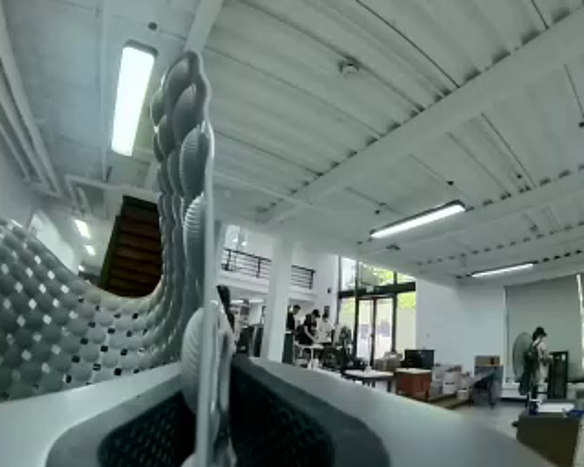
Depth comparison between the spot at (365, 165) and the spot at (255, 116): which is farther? the spot at (365, 165)
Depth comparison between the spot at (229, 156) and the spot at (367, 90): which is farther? the spot at (229, 156)
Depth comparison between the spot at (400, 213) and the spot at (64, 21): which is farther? the spot at (400, 213)
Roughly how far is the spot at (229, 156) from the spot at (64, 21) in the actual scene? 1.79 m
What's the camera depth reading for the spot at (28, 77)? 1.35 m
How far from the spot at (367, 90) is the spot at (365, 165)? 0.71 m
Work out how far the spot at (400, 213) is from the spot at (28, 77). 4.19 m
